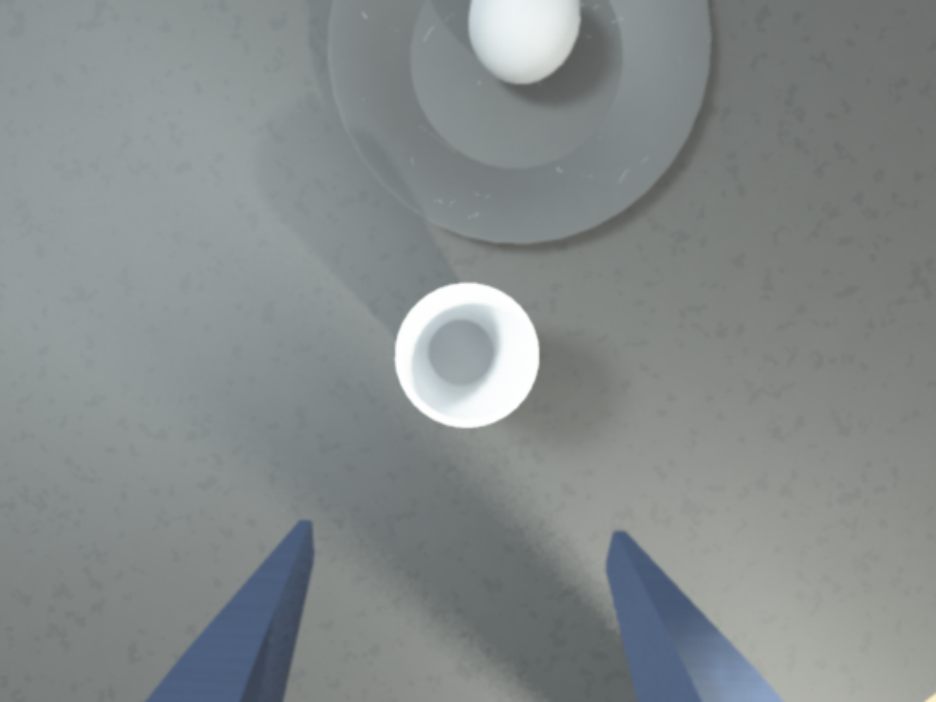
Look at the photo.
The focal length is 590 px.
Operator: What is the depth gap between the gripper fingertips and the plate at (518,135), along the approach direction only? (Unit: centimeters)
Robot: Approx. 30.1 centimeters.
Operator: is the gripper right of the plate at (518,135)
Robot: no
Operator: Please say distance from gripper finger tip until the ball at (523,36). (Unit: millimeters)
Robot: Estimated at 298 millimeters.
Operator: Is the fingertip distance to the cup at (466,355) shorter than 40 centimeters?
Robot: yes
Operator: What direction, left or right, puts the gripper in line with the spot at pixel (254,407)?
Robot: Left, no doubt.
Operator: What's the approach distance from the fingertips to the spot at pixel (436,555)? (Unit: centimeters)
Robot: That'd be 18.9 centimeters.
